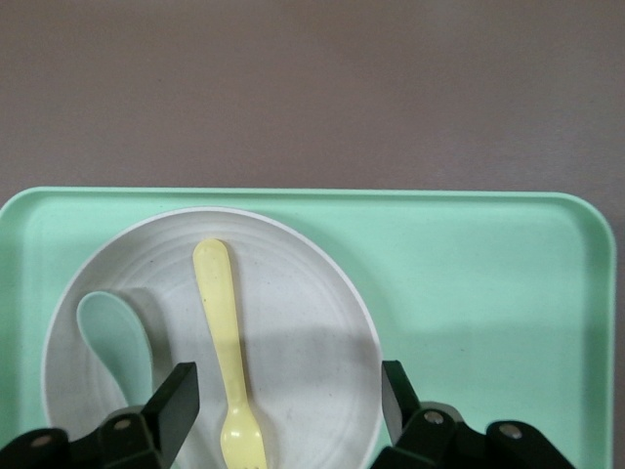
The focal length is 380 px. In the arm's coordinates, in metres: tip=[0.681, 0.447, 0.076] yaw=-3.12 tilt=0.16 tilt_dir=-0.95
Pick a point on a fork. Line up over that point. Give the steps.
Fork: pixel (227, 342)
Where the gripper would land: (306, 333)
Error right in the image ~ -0.048 m
Error up in the image ~ -0.003 m
Image right, in the arm's axes = (cos(yaw), sin(yaw)) = (cos(-3.12), sin(-3.12)) = (-1.000, -0.022)
Image up, in the arm's axes = (-sin(yaw), cos(yaw)) = (0.022, -1.000)
Move = error right * image right + error up * image up = -0.048 * (-1.000, -0.022) + (-0.003) * (0.022, -1.000) = (0.048, 0.004) m
Goal = tip + move = (0.681, 0.447) + (0.048, 0.004) = (0.729, 0.451) m
Length of the move = sqrt(0.048**2 + 0.004**2) = 0.048 m
Lined up before moving (within 0.02 m)? 0.048 >= 0.02, so no
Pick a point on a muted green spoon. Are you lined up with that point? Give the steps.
Muted green spoon: pixel (115, 342)
Where the gripper would land: (306, 333)
Error right in the image ~ -0.116 m
Error up in the image ~ -0.002 m
Image right, in the arm's axes = (cos(yaw), sin(yaw)) = (cos(-3.12), sin(-3.12)) = (-1.000, -0.022)
Image up, in the arm's axes = (-sin(yaw), cos(yaw)) = (0.022, -1.000)
Move = error right * image right + error up * image up = -0.116 * (-1.000, -0.022) + (-0.002) * (0.022, -1.000) = (0.116, 0.005) m
Goal = tip + move = (0.681, 0.447) + (0.116, 0.005) = (0.797, 0.452) m
Length of the move = sqrt(0.116**2 + 0.005**2) = 0.116 m
Lined up (within 0.02 m)? 0.116 >= 0.02, so no
